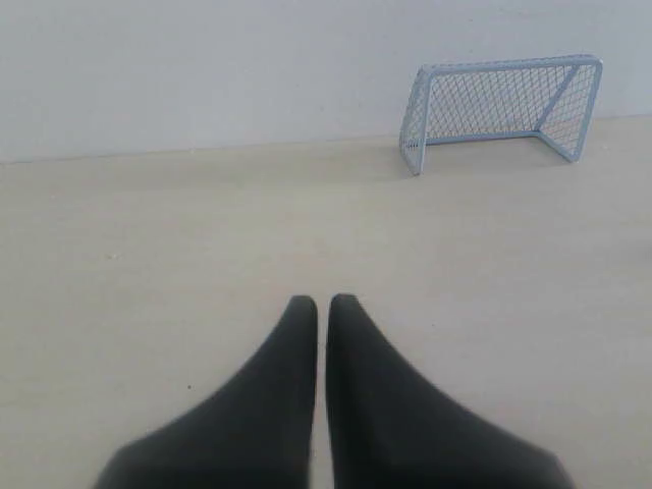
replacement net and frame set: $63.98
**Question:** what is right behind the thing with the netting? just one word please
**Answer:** wall

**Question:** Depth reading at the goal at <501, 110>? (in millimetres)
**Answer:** 668 mm.

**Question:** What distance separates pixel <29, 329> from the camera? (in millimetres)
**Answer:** 410 mm.

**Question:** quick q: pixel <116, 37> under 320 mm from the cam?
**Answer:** Nope.

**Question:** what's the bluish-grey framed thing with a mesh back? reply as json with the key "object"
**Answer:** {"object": "toy goal"}

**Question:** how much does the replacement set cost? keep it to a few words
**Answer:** it costs $63.98

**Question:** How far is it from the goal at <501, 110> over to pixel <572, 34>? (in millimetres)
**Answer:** 135 mm.

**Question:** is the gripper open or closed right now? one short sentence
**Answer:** the gripper is almost closed, with just a thin gap between the fingertips.

